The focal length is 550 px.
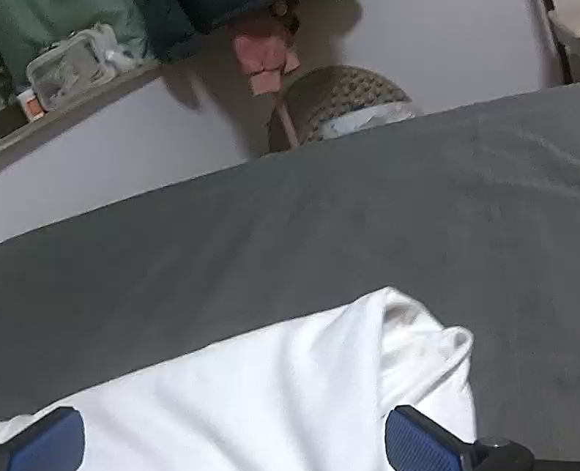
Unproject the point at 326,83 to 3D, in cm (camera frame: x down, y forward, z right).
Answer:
(-46.4, 162.8, 11.5)

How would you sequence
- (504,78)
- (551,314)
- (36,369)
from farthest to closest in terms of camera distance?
1. (504,78)
2. (36,369)
3. (551,314)

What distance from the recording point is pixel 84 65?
1.242m

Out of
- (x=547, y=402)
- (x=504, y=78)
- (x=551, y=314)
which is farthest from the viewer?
(x=504, y=78)

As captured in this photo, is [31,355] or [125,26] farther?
[125,26]

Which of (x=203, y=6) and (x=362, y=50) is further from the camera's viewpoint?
(x=362, y=50)

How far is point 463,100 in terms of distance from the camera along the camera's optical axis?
1612mm

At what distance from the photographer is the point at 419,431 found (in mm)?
113

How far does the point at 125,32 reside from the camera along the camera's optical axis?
1.273 meters

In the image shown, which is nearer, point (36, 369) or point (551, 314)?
point (551, 314)

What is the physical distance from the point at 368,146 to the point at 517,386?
34.9 cm

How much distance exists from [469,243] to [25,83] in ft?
4.475

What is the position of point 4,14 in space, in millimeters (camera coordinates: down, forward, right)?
(-612, 1232, -742)

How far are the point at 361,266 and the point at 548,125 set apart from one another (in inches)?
8.74

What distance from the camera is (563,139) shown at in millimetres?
387

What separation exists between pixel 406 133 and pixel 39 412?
0.402 m

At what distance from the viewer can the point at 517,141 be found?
41.3 centimetres

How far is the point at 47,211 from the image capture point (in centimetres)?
97.0

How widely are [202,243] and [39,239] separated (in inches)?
14.02

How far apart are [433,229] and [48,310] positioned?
33.9 centimetres

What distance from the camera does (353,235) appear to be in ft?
1.242

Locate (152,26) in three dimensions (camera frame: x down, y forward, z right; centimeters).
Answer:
(-53.5, 127.9, -33.4)

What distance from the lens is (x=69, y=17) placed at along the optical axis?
1.241m
